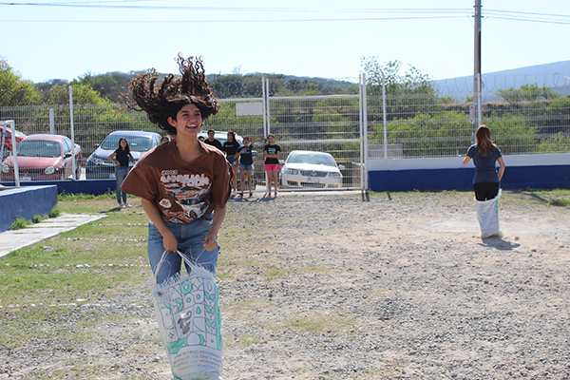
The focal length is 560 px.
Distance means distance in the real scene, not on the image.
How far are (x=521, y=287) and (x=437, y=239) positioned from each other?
2729 millimetres

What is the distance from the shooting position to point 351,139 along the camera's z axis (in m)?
15.6

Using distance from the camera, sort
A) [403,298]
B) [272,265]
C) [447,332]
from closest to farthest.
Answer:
[447,332] → [403,298] → [272,265]

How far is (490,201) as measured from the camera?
8.28m

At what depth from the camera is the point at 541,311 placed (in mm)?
4688

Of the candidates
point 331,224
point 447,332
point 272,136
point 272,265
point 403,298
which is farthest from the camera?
point 272,136

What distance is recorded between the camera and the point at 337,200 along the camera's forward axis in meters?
13.7

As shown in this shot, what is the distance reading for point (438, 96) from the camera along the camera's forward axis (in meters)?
14.8

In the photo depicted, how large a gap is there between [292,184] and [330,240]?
24.8 ft

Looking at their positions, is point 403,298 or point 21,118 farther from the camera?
point 21,118

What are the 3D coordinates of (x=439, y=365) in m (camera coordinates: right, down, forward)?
(1.01, 1.15, 3.64)

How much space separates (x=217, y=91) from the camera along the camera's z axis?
1677 centimetres

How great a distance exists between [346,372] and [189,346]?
1075mm

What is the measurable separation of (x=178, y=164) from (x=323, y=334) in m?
1.85

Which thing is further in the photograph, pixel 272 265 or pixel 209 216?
pixel 272 265

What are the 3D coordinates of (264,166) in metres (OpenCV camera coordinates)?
(-0.55, -0.63, 14.99)

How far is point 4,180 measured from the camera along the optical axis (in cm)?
1430

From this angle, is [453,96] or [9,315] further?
[453,96]

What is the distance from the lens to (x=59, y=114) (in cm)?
1502

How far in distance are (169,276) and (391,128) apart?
500 inches

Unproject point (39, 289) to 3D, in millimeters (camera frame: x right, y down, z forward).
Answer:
(-2489, 1006, 5629)

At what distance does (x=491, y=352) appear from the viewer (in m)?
3.82

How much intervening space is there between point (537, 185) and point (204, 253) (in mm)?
14226
